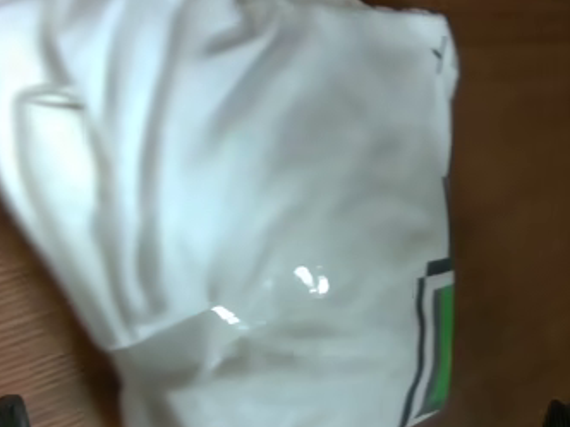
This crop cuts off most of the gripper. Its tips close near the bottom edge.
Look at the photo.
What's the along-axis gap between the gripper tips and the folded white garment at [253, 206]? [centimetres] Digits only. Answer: 7.3
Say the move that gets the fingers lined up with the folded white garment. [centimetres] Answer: left 1.3 and up 0.9
